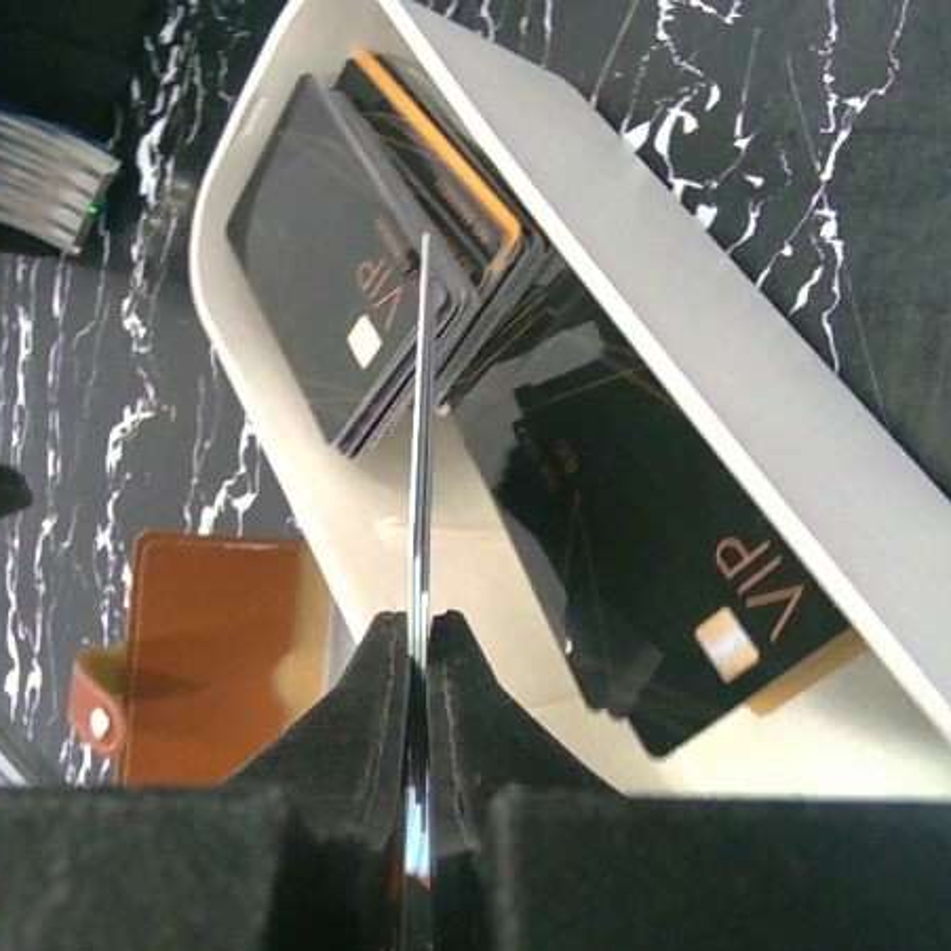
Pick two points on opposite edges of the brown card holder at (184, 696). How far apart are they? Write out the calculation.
True size ≈ 8.4 cm
Edge pixels: (80, 653), (320, 669)
Size in the image = √((320 - 80)² + (669 - 653)²) = 241 px
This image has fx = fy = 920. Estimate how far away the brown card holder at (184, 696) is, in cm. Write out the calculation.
Distance from the camera = focal length · true size / size in the image = 920 · 8.4 / 241 = 32.1 cm
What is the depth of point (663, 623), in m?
0.174
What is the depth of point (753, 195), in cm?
22.5
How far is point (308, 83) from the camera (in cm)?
23.9
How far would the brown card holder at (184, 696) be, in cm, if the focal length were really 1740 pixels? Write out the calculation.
Distance from the camera = focal length · true size / size in the image = 1740 · 8.4 / 241 = 60.6 cm
